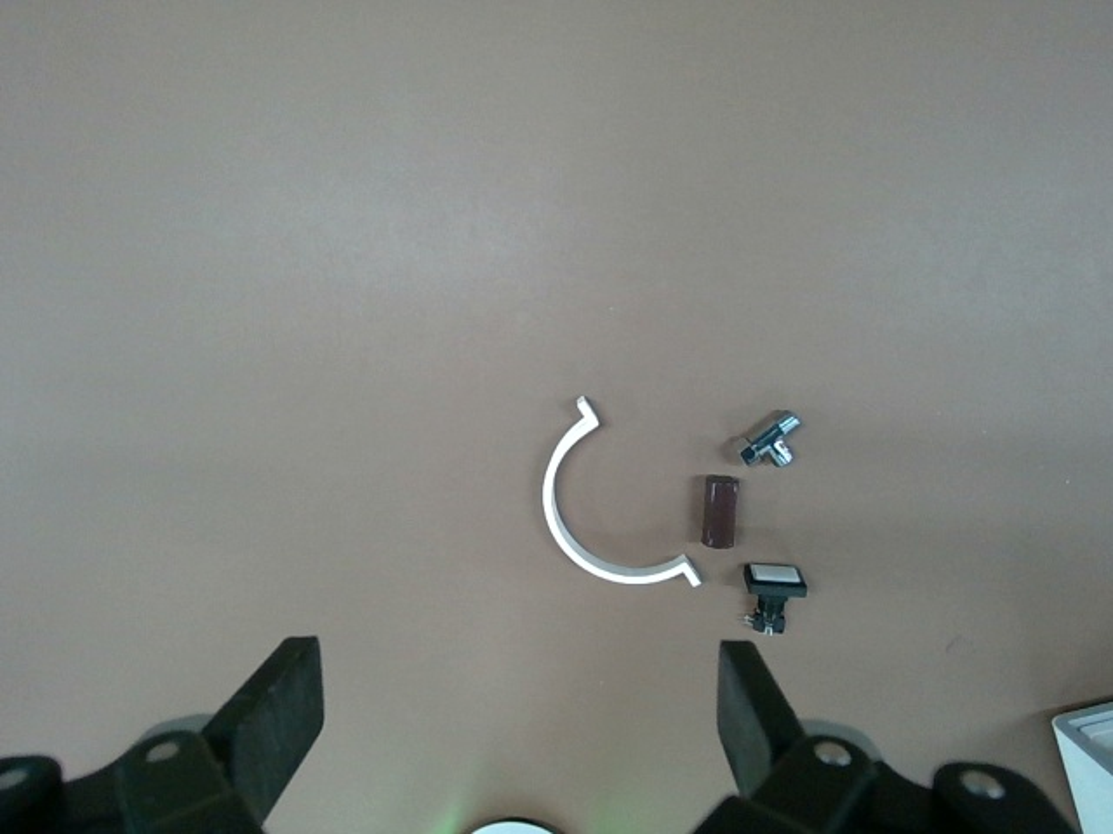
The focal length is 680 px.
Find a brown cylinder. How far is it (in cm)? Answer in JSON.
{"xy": [720, 487], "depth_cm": 59.0}
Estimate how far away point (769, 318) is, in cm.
58.7
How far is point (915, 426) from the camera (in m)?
0.590
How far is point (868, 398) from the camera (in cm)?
59.0
